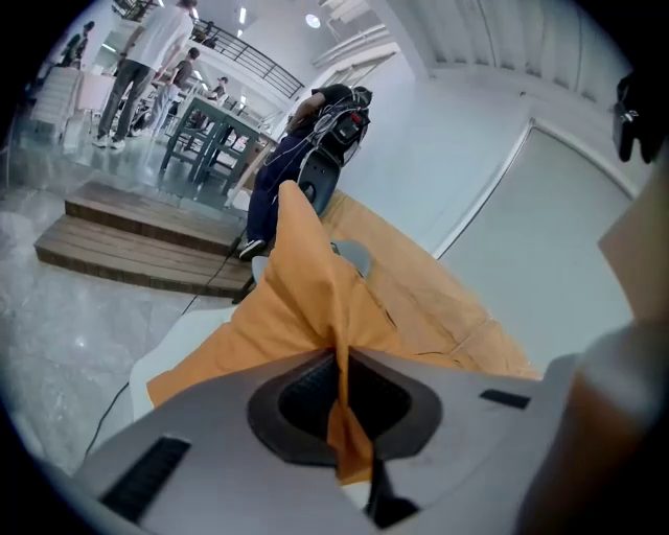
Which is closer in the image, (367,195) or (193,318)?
(193,318)

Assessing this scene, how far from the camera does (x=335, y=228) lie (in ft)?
3.837

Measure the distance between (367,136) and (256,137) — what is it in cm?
111.0

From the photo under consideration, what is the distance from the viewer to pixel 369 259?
0.894m

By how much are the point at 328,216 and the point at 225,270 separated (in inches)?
34.78

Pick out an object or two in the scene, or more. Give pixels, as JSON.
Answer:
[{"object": "pillow", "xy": [298, 292]}]

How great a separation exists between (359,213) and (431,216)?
478 mm

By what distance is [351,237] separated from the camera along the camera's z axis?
1068 millimetres

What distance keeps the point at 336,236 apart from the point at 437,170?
827mm

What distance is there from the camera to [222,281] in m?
0.910

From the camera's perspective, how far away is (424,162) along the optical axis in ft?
2.836

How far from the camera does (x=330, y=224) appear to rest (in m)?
1.201

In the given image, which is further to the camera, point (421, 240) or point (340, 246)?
point (340, 246)

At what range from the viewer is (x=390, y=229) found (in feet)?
2.996

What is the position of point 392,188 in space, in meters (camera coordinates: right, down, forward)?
(0.389, -0.558, 0.993)

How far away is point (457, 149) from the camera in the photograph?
2.387 ft

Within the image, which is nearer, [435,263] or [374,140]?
[435,263]

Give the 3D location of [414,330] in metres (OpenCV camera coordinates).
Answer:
(0.398, 0.318, 0.728)
